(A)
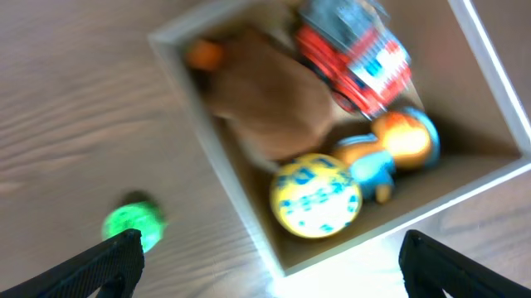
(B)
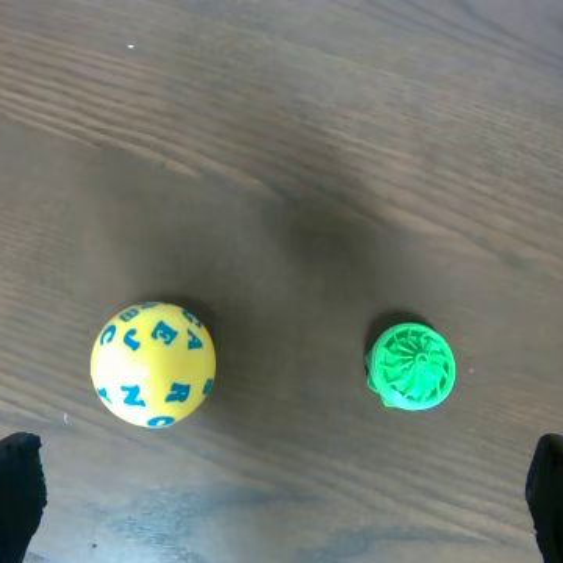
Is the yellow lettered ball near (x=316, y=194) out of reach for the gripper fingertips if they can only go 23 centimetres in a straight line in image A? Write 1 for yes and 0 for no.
0
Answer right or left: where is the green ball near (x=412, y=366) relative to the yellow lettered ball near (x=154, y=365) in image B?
right
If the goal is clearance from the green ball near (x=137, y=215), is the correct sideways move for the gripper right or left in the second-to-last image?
right
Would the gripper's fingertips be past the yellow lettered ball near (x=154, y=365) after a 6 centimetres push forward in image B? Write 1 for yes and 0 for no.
0
